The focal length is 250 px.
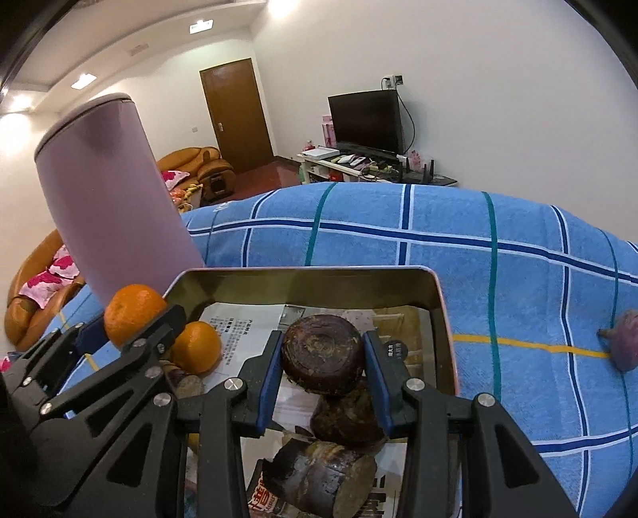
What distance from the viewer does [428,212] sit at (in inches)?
7.53

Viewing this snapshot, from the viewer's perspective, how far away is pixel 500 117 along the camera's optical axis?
761 mm

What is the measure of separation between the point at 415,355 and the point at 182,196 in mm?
2124

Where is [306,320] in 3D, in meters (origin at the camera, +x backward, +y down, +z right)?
(-0.114, 0.022, -0.007)

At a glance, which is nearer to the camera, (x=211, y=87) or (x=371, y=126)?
(x=371, y=126)

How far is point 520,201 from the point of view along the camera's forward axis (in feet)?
0.538

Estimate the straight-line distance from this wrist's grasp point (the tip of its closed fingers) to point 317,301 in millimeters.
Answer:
63

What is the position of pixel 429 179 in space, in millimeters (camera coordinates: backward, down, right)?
(-1210, -535, 602)

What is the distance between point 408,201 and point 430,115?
141.3 centimetres

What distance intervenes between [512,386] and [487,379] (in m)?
0.020

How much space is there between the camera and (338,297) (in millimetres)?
183

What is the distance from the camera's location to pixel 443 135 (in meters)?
1.142

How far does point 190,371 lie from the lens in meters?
0.147

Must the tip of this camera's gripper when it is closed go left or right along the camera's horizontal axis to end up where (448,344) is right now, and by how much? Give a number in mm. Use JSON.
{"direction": "right", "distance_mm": 61}

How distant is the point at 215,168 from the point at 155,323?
3.212 meters

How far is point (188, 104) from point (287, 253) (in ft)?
14.042

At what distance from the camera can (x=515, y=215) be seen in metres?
0.160

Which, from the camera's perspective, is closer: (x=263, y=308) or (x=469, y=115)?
(x=263, y=308)

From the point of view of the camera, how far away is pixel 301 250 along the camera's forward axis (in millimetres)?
219

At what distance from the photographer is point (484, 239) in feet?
0.547

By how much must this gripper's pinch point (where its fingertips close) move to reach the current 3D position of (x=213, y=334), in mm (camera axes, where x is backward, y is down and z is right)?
(-34, 7, -80)

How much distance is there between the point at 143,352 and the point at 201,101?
4.383m

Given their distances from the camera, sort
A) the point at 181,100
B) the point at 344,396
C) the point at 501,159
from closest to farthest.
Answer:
the point at 344,396 → the point at 501,159 → the point at 181,100

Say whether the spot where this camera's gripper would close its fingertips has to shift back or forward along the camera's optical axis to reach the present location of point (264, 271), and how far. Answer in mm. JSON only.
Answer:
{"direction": "forward", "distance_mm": 47}

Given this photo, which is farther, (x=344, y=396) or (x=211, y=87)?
(x=211, y=87)

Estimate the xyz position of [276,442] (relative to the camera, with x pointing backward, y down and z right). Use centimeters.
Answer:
(-11.9, 9.9, -2.7)

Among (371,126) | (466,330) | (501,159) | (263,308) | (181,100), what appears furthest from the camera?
(181,100)
